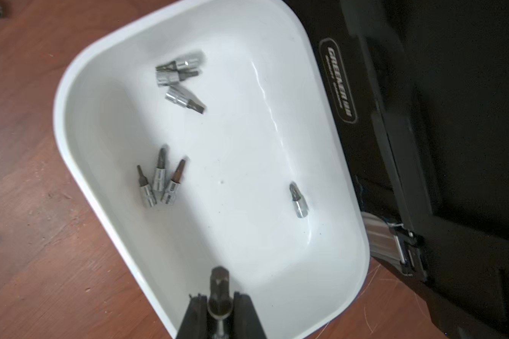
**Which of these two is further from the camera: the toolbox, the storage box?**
the storage box

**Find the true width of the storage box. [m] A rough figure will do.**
approx. 0.17 metres

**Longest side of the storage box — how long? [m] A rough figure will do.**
approx. 0.25 metres

